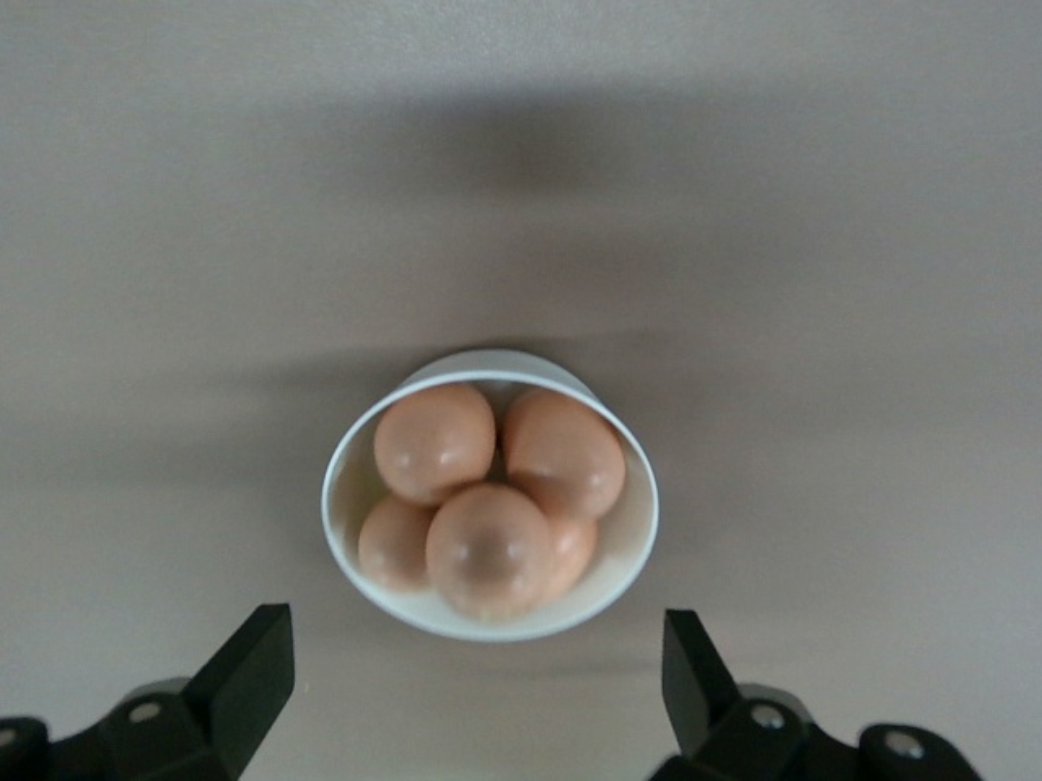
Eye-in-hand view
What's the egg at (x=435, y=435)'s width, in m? Something like 0.044 meters.
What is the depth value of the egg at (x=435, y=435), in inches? Its depth is about 8.2 inches.
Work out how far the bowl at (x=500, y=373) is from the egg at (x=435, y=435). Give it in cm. That's roughly 3.0 centimeters.
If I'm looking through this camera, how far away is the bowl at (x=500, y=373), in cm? Looks like 21.3 centimeters.
